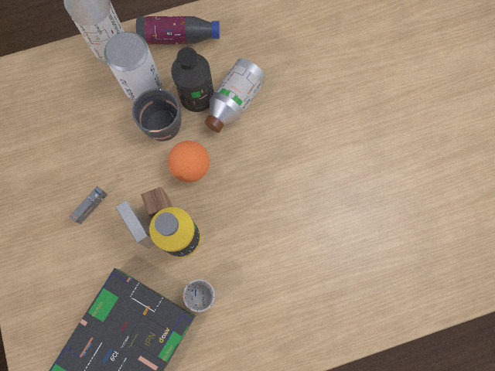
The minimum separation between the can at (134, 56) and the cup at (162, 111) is 1.1 cm.
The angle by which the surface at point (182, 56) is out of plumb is 90 degrees.
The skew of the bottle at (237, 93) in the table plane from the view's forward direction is 34 degrees.
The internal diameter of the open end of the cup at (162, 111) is 6.8 cm.
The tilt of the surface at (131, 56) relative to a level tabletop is 0 degrees.
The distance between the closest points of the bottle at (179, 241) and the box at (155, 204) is 0.6 cm.
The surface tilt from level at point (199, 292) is 1 degree.
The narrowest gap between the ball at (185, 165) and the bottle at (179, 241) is 5.5 cm.
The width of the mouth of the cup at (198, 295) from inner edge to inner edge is 4.2 cm.
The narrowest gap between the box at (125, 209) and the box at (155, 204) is 1.4 cm.
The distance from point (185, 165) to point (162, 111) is 14.0 cm.
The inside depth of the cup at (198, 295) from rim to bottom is 3.4 cm.
